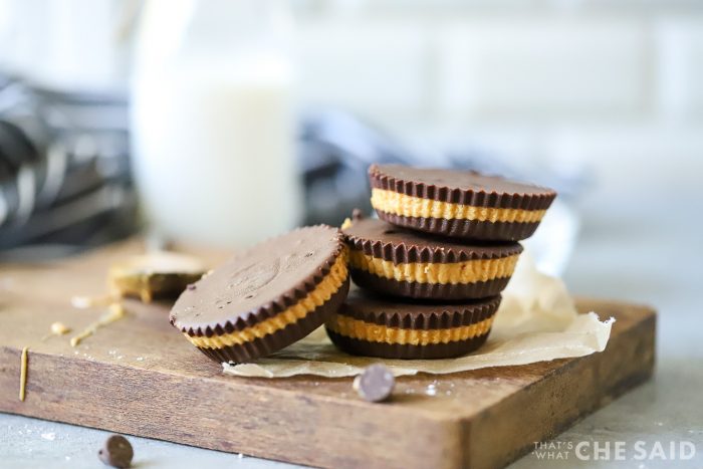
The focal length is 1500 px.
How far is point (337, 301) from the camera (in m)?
0.53
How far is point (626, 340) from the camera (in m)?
0.58
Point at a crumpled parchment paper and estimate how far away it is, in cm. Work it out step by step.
Pixel: (508, 339)
Edges: (225, 373), (611, 318)
Span in the image = √((611 - 225)² + (373 - 318)²) = 390 px
Real span ≈ 14.4 cm
Distance from the camera = focal length × real span / span in the image = 1500 × 14.4 / 390 = 55.4 cm
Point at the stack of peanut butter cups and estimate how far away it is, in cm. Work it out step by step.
Pixel: (432, 261)
Edges: (352, 352), (504, 179)
Span in the image = √((504 - 352)² + (352 - 179)²) = 230 px
Real span ≈ 8.3 cm
Distance from the camera = focal length × real span / span in the image = 1500 × 8.3 / 230 = 54.1 cm
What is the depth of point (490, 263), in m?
0.54
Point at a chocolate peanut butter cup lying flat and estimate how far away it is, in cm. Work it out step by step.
Pixel: (457, 203)
Edges: (373, 191), (543, 213)
Span in the image = √((543 - 373)² + (213 - 191)²) = 171 px
Real span ≈ 6.2 cm
Distance from the camera = focal length × real span / span in the image = 1500 × 6.2 / 171 = 54.4 cm
